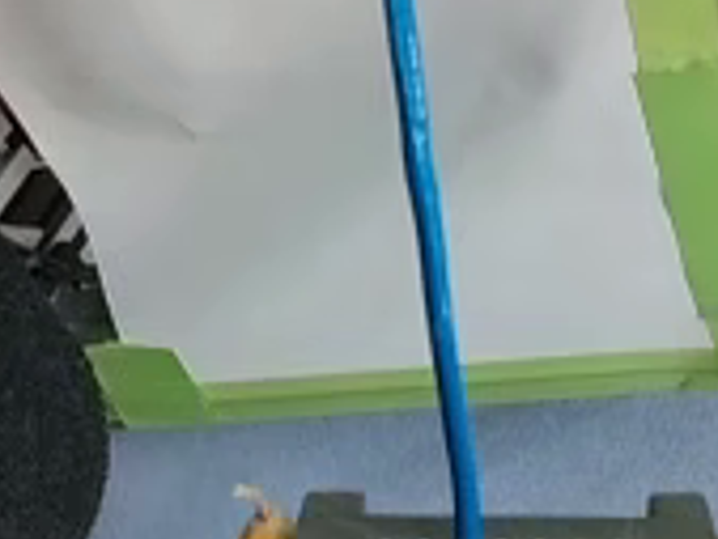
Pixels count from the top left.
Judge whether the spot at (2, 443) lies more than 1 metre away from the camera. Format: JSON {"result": false}
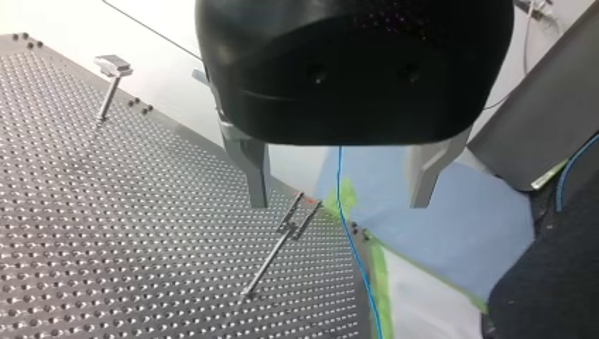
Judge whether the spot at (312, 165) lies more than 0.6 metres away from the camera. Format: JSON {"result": true}
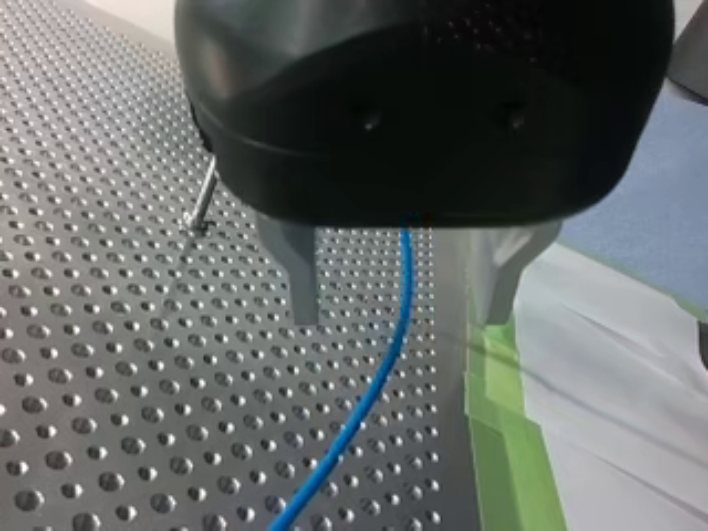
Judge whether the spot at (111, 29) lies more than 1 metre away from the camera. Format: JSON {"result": false}
